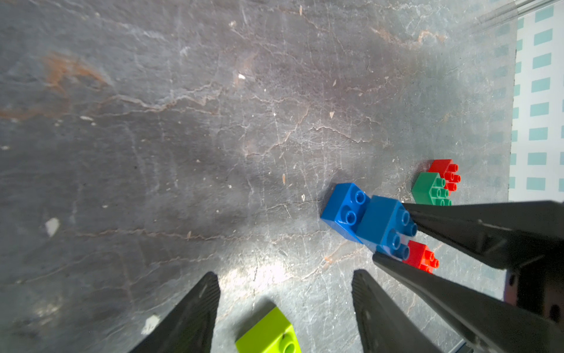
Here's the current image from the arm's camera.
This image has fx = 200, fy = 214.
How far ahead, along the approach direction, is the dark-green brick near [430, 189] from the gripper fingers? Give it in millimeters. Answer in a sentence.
Ignoring sideways offset, the dark-green brick near [430, 189] is ahead of the fingertips along the gripper's pointing direction by 124 mm.
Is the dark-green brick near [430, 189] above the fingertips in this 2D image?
Yes.
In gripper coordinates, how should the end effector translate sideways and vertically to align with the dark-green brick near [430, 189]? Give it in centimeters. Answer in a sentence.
In the end effector's frame, pointing the fingers straight at the dark-green brick near [430, 189] calls for a shift of 16.3 cm right and 2.7 cm down.
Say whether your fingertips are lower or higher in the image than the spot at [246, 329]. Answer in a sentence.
The fingertips are higher in the image.
